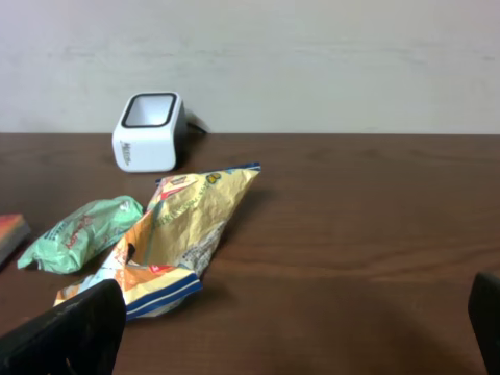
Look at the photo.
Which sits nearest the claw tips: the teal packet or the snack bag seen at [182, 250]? The snack bag
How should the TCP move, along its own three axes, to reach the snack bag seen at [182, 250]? 10.9 cm to the left, then 12.4 cm down, then 20.3 cm forward
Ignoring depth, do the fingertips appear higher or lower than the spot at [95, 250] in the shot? Lower
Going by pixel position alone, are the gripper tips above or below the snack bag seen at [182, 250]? Below
